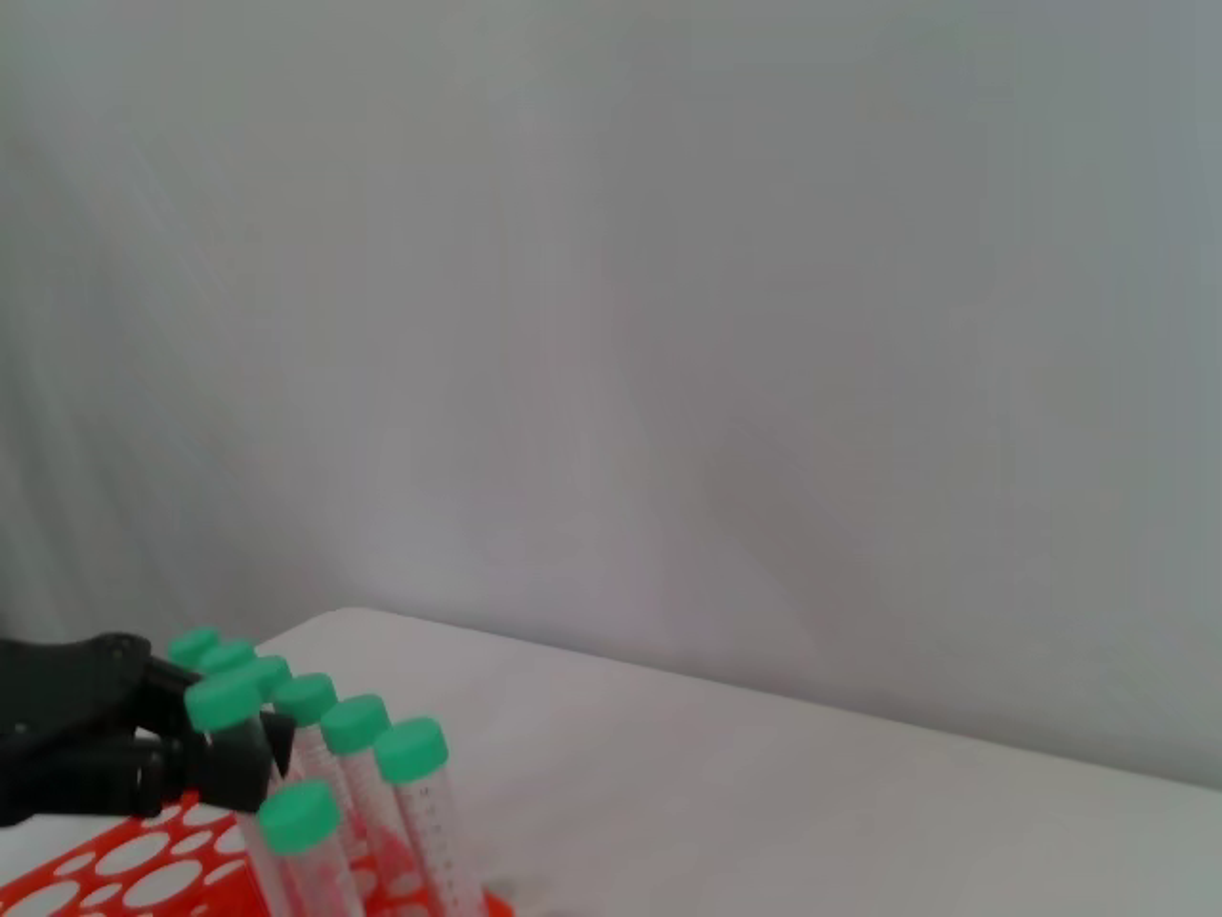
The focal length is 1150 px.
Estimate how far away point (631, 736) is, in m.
0.564
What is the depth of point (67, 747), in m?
0.322
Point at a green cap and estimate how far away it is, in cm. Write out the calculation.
Position in the image: (409, 753)
Endpoints: (376, 762), (443, 739)
Size in pixels = √((443 - 376)² + (762 - 739)²) = 71 px
Physical size ≈ 2.0 cm
Depth = focal length × physical size / size in pixels = 1150 × 2.0 / 71 = 32.4 cm
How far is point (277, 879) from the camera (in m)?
0.342
